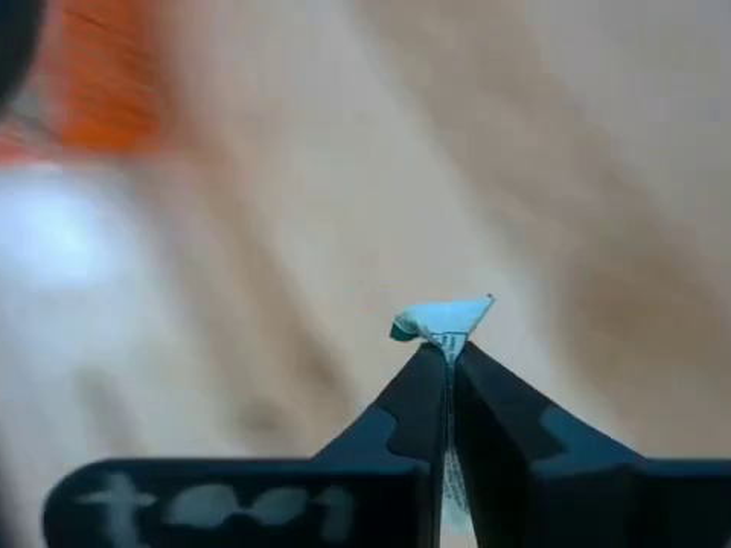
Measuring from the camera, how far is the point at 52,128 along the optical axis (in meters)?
0.23

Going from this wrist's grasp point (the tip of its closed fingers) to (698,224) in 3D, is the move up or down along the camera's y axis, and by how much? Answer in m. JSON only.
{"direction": "up", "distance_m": 0.034}

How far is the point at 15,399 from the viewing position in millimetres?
377

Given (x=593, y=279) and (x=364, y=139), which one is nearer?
(x=593, y=279)

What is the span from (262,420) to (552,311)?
0.14 meters

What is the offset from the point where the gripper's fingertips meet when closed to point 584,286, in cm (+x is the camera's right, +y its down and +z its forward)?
(4.7, -1.6, 3.8)

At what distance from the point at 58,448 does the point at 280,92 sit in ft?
0.97

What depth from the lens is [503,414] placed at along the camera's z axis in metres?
0.07

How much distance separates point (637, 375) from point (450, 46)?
121 mm

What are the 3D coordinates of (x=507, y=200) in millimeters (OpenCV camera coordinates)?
(46, -24, 157)

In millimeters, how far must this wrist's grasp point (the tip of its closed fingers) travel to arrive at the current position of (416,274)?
73

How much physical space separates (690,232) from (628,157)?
27 mm

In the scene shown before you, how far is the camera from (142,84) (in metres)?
0.25

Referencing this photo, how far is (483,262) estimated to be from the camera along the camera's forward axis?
0.16m

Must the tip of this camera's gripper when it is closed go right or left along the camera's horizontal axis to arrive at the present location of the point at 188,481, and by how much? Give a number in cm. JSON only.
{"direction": "left", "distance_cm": 3.2}

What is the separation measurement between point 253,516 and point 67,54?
0.832 feet

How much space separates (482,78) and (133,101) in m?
0.18

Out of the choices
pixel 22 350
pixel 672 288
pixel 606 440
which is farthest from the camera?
pixel 22 350

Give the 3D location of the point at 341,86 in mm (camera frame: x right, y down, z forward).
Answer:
(-9, -71, 189)

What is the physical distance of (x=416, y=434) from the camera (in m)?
0.06

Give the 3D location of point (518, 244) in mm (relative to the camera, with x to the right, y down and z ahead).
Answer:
(50, -10, 156)

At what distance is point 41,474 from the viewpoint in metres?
0.37

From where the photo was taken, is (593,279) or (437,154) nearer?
(593,279)

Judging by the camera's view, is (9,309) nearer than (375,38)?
No

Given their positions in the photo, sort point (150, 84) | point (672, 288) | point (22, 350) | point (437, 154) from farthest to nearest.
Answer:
point (22, 350)
point (150, 84)
point (437, 154)
point (672, 288)

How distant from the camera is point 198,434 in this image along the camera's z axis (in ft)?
0.85

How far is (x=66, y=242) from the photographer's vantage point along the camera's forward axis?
1.032ft
